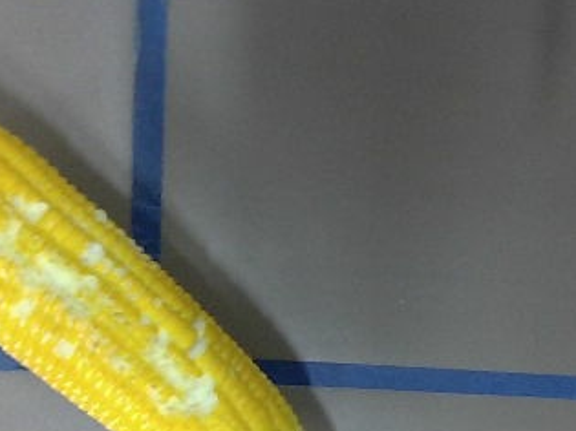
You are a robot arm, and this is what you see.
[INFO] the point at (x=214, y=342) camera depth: 0.274 meters.
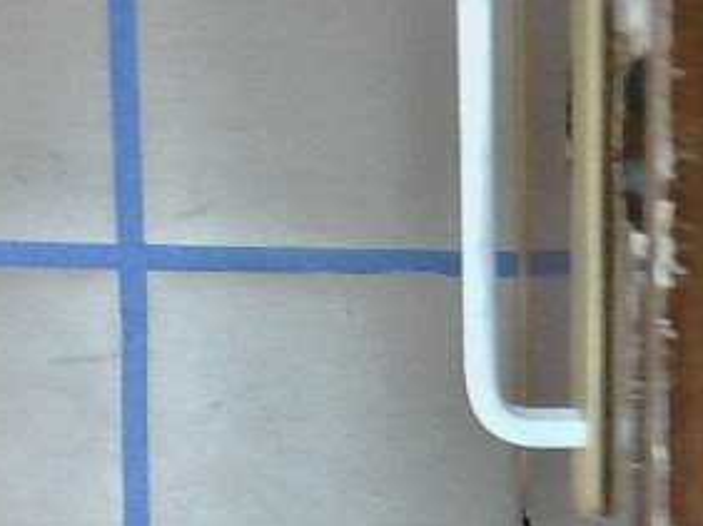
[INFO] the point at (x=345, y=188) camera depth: 0.453 meters.
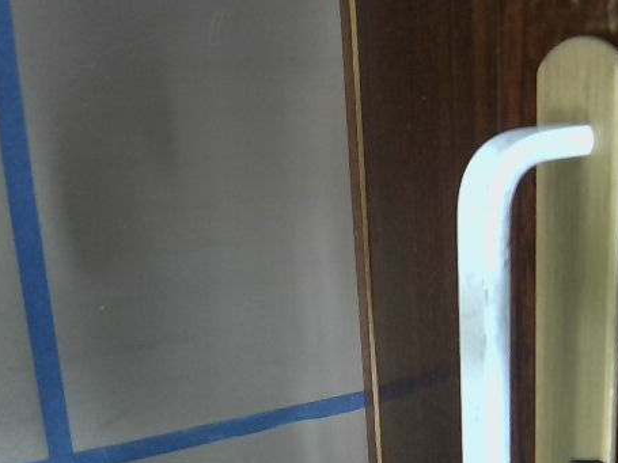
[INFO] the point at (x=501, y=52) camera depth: 0.192 meters.
